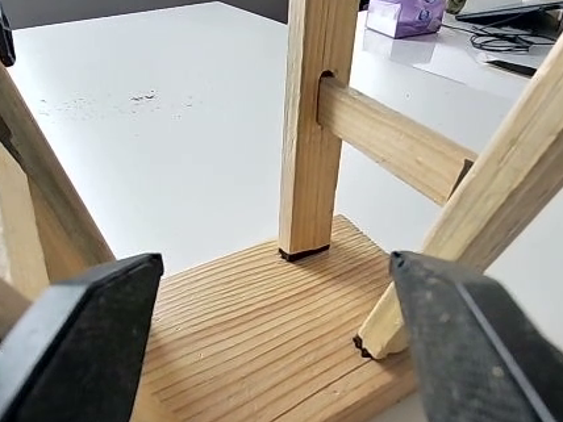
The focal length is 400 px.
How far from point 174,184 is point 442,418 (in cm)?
35.1

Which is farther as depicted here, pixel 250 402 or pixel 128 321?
pixel 250 402

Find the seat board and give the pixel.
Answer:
(259,362)

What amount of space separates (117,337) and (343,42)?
0.579ft

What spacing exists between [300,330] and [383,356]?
0.047m

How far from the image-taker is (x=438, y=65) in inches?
25.96

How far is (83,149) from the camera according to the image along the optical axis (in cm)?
44.8

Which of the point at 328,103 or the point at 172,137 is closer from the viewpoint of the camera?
the point at 328,103

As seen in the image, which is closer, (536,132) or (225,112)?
(536,132)

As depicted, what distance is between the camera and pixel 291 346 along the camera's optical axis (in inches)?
8.45

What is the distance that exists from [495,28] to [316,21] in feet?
2.607

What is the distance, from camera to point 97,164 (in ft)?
1.384

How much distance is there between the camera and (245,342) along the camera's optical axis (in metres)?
0.216

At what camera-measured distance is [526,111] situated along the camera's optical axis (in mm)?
110

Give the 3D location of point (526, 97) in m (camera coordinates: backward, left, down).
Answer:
(-0.110, -0.067, -0.031)

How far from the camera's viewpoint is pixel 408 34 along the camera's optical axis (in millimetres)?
780

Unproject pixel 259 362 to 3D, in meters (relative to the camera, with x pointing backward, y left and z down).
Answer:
(-0.207, 0.012, 0.081)

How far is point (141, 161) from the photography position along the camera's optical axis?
42.6cm
